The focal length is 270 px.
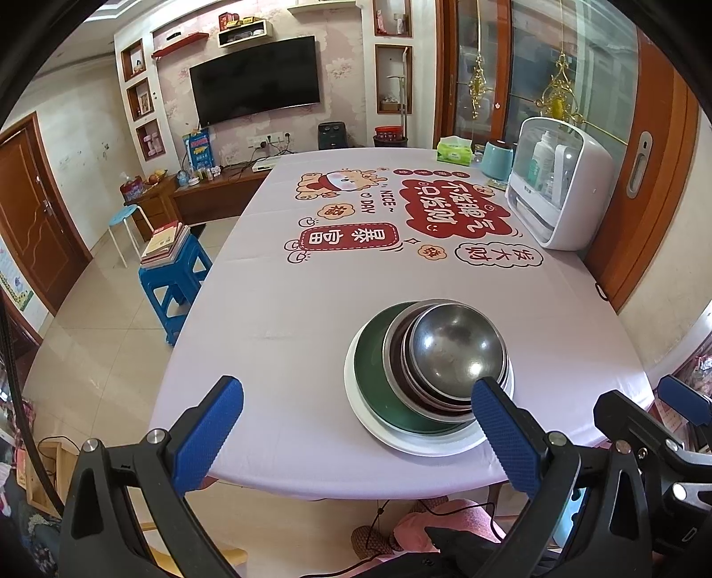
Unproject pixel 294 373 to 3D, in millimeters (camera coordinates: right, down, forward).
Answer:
(-82, 98, 361)

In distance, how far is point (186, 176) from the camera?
194.7 cm

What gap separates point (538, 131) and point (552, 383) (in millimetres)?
597

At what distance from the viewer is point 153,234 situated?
1.025 meters

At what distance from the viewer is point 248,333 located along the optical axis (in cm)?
41.0

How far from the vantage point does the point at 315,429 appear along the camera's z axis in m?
0.306

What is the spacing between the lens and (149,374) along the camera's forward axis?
1.156m

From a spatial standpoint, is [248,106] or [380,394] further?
[248,106]

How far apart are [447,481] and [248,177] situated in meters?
2.239

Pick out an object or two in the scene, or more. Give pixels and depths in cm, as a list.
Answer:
- lilac cloth [312, 311]: 43.5 cm
- white plate [445, 447]: 26.4 cm
- green tissue box [454, 151]: 86.1 cm
- blue pot [496, 160]: 75.6 cm
- steel bowl [459, 351]: 26.7 cm
- white dish cabinet [561, 191]: 42.3 cm

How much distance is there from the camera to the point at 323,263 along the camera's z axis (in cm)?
51.5

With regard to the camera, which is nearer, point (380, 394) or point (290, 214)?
point (380, 394)

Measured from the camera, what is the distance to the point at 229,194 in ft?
6.534

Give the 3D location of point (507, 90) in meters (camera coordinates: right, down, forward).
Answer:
(0.565, -0.785, 0.665)

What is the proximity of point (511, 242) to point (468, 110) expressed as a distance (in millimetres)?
1110

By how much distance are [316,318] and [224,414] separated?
337 mm

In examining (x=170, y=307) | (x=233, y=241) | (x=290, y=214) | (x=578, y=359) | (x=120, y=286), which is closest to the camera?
(x=578, y=359)

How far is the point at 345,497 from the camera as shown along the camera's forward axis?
254 mm
